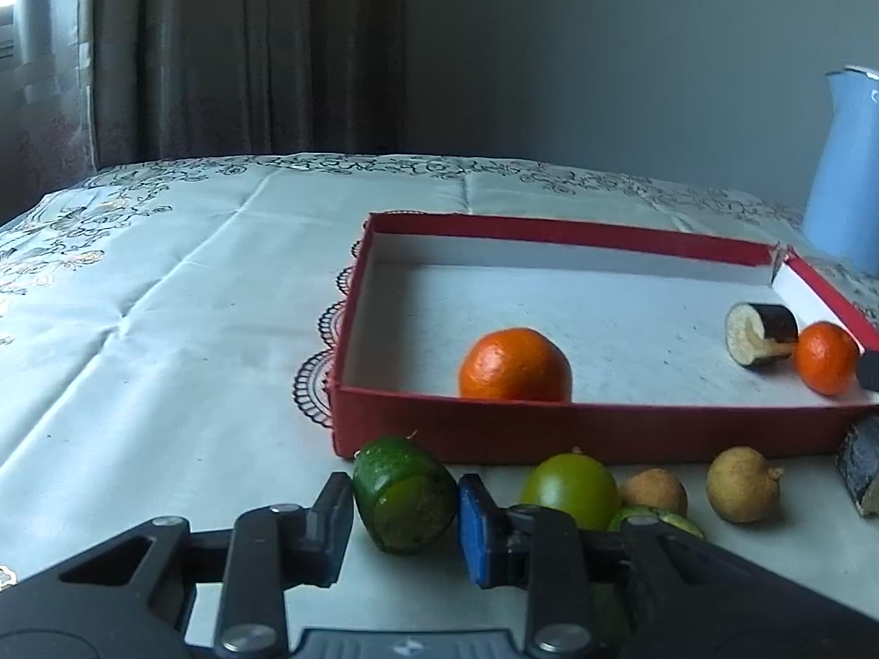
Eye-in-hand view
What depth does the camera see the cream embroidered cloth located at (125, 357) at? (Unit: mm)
Approx. 255 mm
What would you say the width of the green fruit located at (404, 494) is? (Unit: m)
Approx. 0.03 m
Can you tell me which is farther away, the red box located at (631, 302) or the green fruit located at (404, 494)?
The red box
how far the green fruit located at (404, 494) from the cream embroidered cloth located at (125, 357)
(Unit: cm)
Approx. 19 cm
